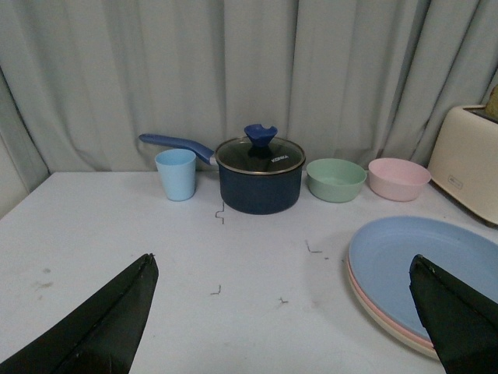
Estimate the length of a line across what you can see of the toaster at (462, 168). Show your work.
True size: about 19.5 cm
Endpoints: (462, 106), (462, 204)
Size in the image = 204 - 106 = 98 px
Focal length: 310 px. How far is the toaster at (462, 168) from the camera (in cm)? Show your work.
Depth = focal length * true size / size in the image = 310 * 19.5 / 98 = 61.7 cm
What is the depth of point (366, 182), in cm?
69.1
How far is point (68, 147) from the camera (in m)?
0.669
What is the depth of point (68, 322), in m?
0.069
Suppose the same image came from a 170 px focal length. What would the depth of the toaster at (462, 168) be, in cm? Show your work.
Depth = focal length * true size / size in the image = 170 * 19.5 / 98 = 33.8 cm
